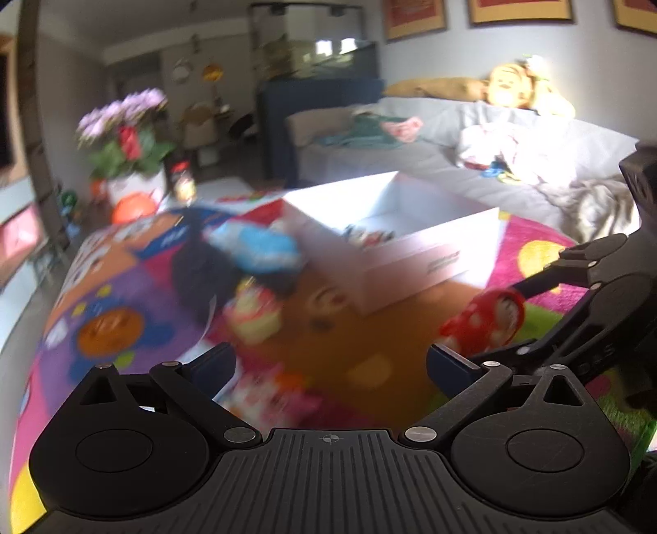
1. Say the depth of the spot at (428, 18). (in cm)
The depth is 143.8 centimetres.
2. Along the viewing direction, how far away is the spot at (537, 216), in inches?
About 25.4 inches from the camera.
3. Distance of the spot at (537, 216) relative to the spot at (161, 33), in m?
approx 5.714 metres
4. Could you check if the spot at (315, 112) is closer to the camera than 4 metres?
yes
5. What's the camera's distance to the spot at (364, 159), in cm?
Close to 128.9 centimetres.
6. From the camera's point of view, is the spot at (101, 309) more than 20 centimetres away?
yes
